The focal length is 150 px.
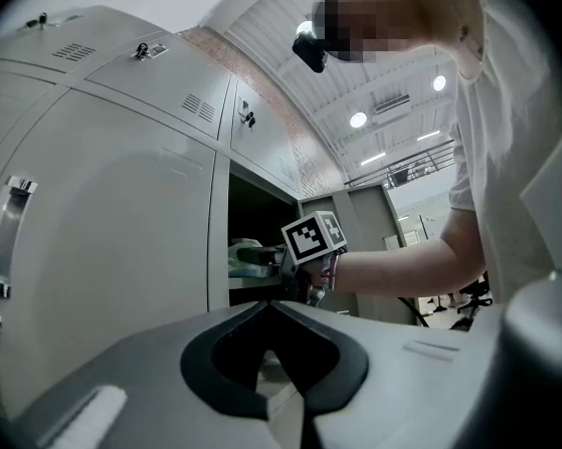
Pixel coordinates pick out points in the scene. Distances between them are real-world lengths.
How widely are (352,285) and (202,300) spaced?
213 millimetres

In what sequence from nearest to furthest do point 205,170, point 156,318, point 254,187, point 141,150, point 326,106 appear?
point 156,318 → point 141,150 → point 205,170 → point 254,187 → point 326,106

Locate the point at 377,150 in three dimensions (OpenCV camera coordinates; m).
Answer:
(3.677, -2.829, 5.002)

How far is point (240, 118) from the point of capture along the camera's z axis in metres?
0.34

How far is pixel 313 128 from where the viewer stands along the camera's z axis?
385.9 centimetres

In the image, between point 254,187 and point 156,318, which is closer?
point 156,318

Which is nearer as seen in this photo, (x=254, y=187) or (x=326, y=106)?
(x=254, y=187)

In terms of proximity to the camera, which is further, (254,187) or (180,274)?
(254,187)

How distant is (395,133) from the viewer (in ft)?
14.49

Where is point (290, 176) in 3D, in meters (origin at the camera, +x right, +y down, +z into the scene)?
(0.029, -0.152, 0.467)

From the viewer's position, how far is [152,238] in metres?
0.13

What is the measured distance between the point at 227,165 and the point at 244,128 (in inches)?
6.48

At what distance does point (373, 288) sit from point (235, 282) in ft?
0.73

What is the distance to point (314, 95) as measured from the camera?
11.660ft

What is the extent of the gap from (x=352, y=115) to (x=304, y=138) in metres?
3.08

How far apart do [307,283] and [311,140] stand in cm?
336.4

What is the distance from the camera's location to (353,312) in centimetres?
32.1

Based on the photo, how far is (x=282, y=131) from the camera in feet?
1.83

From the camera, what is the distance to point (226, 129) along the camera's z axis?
11.18 inches

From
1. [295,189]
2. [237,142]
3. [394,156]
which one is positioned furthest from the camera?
[394,156]

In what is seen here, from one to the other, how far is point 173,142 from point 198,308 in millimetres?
229

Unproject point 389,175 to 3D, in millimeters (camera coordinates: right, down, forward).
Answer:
(3452, -1578, 4219)

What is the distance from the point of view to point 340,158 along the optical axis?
5.26 meters
